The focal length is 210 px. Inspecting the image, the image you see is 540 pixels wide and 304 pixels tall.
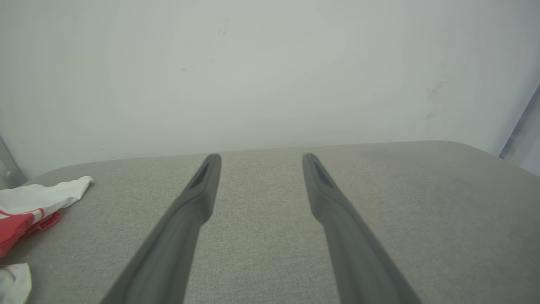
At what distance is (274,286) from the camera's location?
0.681 ft

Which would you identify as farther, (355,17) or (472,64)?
(472,64)

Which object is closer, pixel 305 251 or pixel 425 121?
pixel 305 251

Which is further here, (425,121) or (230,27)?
(425,121)

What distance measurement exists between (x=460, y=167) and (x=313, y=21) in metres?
0.504

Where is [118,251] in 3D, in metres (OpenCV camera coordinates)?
(-0.177, 0.124, 0.237)

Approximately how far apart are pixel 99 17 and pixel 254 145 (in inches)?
20.45

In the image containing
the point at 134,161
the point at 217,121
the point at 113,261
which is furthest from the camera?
the point at 217,121

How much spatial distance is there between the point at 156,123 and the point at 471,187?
764 mm

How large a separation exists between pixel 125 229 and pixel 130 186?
105 millimetres

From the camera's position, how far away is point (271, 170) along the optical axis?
1.304 feet

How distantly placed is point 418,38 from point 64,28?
0.986 metres

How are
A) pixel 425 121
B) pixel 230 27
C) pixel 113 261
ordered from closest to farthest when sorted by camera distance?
pixel 113 261, pixel 230 27, pixel 425 121

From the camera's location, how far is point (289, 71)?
0.608 metres

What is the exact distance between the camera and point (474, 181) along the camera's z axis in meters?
0.386

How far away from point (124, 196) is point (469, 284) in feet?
1.545

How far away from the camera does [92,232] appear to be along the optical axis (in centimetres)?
26.0

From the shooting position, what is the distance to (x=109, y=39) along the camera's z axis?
0.502 m

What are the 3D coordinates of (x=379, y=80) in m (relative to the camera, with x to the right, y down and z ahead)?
(0.363, -0.214, 0.669)

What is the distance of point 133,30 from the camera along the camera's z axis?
1.649 feet

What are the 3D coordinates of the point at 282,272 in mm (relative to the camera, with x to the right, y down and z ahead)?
(15, 136, 221)

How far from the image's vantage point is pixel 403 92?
0.704 metres

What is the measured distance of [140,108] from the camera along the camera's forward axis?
0.587 meters
